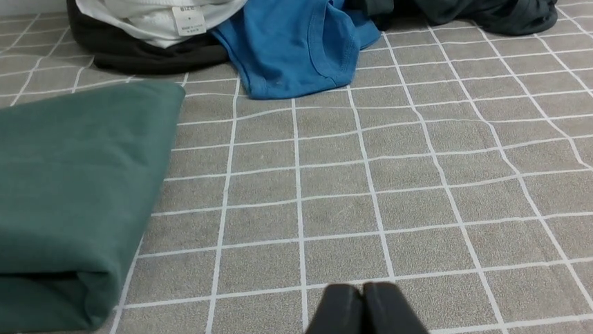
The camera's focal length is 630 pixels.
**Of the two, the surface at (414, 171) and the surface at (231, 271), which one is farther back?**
The surface at (414, 171)

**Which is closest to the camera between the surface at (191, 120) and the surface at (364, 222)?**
The surface at (364, 222)

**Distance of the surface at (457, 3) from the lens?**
62.9 cm

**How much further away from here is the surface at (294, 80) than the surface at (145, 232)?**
14.3 cm

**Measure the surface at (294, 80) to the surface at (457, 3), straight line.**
21.3 cm

